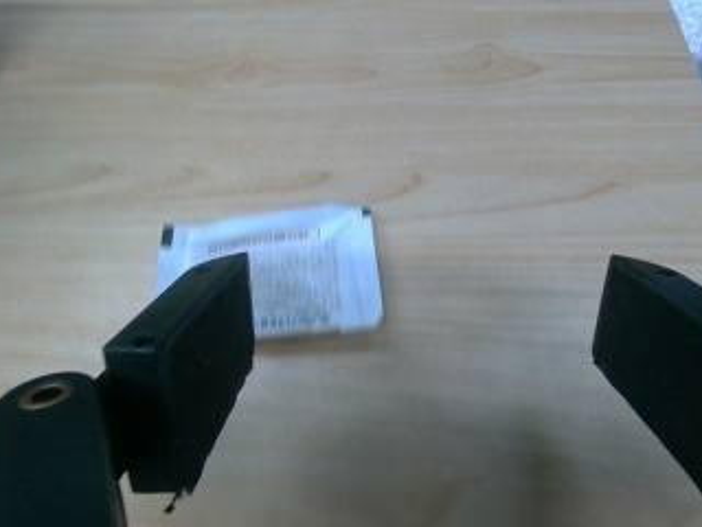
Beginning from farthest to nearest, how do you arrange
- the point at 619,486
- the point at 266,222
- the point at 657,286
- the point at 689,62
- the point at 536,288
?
the point at 689,62
the point at 266,222
the point at 536,288
the point at 619,486
the point at 657,286

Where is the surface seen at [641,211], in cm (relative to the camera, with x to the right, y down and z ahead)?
(9.4, -1.7, 14.9)

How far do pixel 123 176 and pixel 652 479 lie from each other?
7.56 inches

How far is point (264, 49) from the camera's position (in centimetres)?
21.7

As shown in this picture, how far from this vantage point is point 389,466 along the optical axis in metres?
0.118

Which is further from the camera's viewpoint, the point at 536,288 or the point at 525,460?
the point at 536,288

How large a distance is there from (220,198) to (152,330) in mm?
109

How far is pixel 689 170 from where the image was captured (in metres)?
0.156

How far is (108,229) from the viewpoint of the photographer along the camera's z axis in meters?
0.169

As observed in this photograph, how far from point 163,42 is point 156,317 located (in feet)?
0.659

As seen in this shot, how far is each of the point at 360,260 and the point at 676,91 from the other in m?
0.143

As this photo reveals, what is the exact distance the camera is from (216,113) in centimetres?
19.7

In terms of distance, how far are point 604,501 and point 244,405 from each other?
0.092 metres

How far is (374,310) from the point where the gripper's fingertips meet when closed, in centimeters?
2.8

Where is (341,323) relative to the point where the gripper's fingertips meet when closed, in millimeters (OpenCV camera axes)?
(-18, 11, 25)

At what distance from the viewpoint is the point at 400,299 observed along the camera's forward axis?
142mm

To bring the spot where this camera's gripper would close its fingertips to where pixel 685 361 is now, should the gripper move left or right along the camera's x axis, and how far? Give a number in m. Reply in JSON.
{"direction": "right", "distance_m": 0.037}

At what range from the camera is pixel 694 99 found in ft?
0.571

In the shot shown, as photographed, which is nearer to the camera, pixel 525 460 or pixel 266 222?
pixel 525 460

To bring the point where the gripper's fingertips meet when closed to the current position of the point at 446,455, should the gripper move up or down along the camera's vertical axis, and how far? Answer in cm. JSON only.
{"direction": "down", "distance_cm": 4.1}

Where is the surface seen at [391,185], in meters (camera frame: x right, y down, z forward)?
(0.014, -0.027, 0.166)

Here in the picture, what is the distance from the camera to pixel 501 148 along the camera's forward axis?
0.558 ft

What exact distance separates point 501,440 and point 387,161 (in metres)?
0.101

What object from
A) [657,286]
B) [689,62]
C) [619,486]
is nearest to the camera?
[657,286]

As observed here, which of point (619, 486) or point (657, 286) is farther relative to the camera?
point (619, 486)

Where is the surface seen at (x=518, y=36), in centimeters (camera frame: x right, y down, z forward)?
(7.4, -10.0, 20.4)

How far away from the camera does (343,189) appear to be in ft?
0.549
